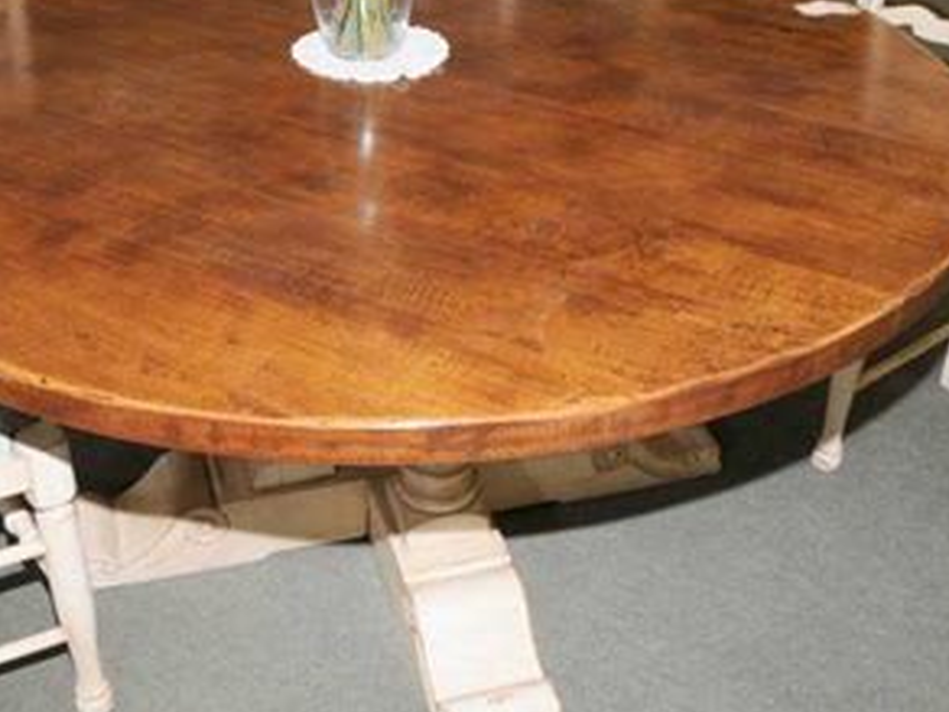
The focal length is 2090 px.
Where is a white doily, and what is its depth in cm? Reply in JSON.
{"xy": [375, 73], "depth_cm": 259.6}
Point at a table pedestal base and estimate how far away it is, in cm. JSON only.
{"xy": [411, 547], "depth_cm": 284.7}
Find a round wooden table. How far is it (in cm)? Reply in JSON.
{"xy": [388, 212], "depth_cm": 230.7}
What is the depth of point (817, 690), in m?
2.81
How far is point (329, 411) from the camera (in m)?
2.04
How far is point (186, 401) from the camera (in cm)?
205.6
